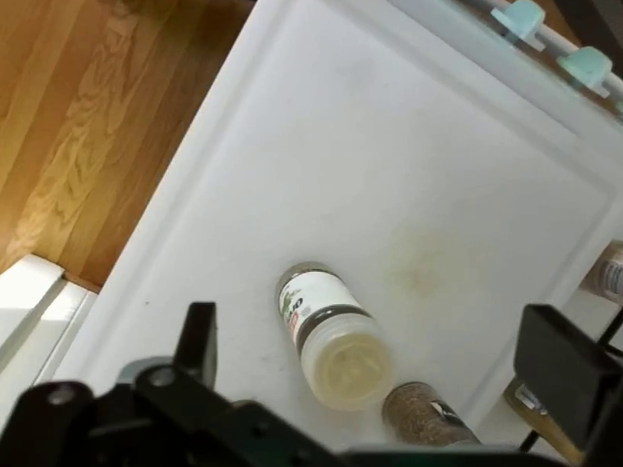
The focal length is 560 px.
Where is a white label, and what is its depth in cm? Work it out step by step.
Position in the image: (314, 290)
Edges: (283, 317), (343, 283)
Size in pixels = sqrt((343 - 283)**2 + (317 - 283)**2) = 69 px
Actual size ~ 4.0 cm
Depth = focal length * actual size / size in pixels = 560 * 4.0 / 69 = 32.5 cm
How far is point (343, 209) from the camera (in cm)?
36.1
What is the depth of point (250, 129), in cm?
34.2
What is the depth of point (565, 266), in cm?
39.3
